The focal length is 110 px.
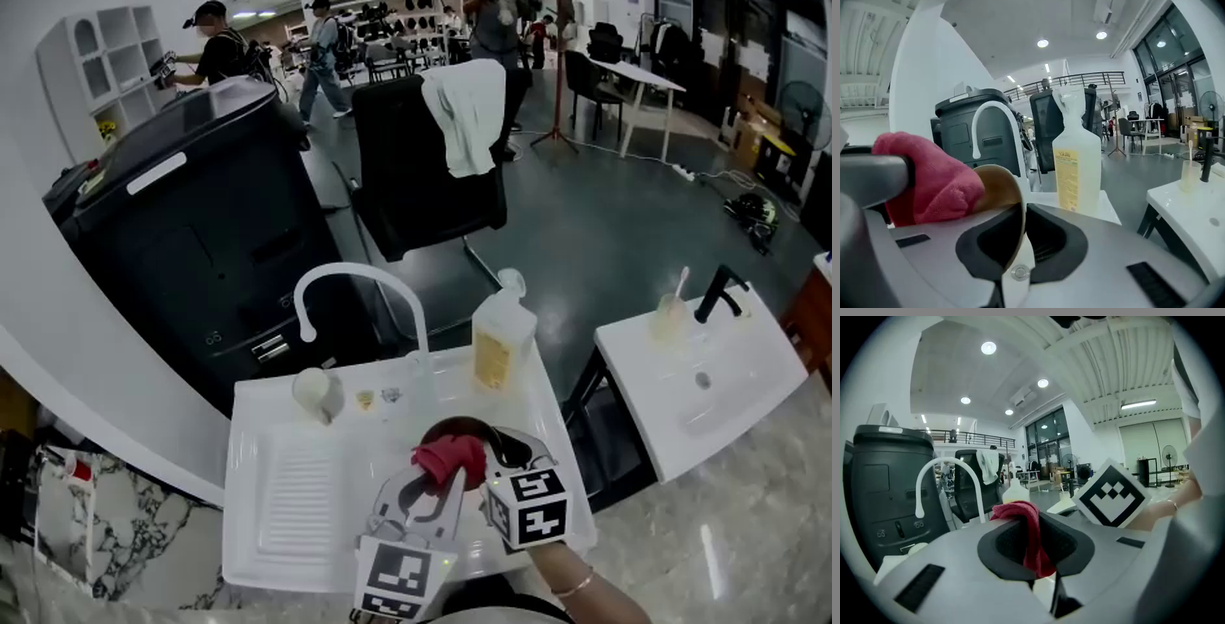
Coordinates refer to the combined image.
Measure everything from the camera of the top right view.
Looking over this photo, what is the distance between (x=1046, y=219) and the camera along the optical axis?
0.076 m

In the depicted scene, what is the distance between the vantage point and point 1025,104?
473.3 cm

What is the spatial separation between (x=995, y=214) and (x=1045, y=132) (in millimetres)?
784

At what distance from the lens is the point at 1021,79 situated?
5.076m

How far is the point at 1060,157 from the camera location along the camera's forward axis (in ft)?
0.785

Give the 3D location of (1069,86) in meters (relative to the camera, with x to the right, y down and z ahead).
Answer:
(0.248, -0.434, 0.612)

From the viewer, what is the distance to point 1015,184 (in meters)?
0.108

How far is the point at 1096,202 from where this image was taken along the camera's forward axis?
0.227 meters

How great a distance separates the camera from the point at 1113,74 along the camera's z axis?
4.180m

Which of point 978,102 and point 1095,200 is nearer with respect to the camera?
point 1095,200

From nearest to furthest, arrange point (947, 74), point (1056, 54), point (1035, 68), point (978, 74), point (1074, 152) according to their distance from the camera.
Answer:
point (1074, 152), point (947, 74), point (978, 74), point (1056, 54), point (1035, 68)

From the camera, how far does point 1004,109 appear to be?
0.873 ft

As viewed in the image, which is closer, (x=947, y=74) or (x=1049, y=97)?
(x=1049, y=97)

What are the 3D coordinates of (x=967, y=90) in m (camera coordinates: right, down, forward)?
(-1.194, -1.164, 1.584)

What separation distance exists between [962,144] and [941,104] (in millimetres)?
302

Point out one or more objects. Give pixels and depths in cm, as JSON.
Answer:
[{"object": "thin-walled brown bowl", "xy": [996, 186], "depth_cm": 12.5}]

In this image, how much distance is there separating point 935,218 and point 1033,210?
8.2cm

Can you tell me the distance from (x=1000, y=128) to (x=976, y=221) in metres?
0.637
